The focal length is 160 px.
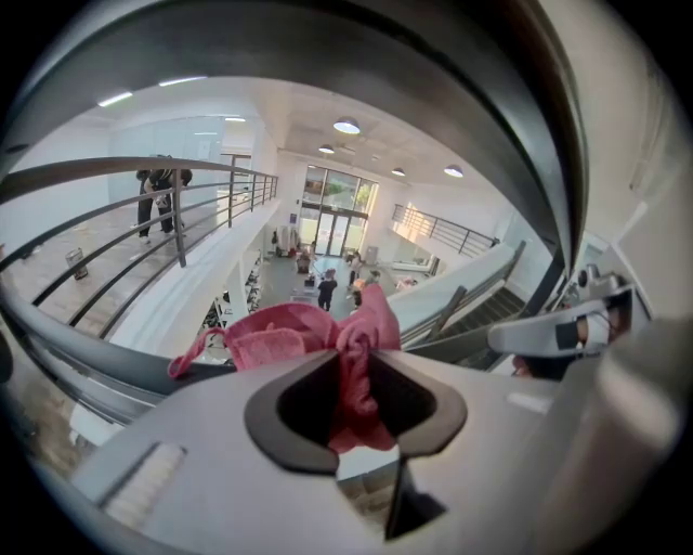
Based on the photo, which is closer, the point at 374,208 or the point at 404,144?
the point at 404,144

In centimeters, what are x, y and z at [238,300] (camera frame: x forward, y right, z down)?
(240.3, -182.4, 56.5)

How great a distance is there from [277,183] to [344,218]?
132.34 inches

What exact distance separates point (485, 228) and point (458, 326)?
3033 mm

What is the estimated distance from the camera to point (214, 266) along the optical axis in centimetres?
119.1

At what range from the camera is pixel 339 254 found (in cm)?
833.0

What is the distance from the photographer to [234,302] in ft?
7.836

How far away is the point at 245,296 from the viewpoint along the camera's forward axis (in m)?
2.543

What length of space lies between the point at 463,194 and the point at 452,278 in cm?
389.8

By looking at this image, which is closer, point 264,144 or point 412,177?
point 264,144

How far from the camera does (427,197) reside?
5.894m

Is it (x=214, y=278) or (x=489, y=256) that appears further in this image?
(x=489, y=256)

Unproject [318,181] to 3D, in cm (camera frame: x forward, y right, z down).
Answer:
(639.4, -120.3, -366.8)

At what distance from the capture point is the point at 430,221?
565.5cm

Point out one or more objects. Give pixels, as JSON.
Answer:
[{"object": "pink-red cloth", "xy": [349, 374]}, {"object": "dark band", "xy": [478, 118]}]

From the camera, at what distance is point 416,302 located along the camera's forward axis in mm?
2329

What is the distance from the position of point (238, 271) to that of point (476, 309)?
188.95 inches

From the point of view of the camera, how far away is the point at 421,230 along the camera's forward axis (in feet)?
19.642
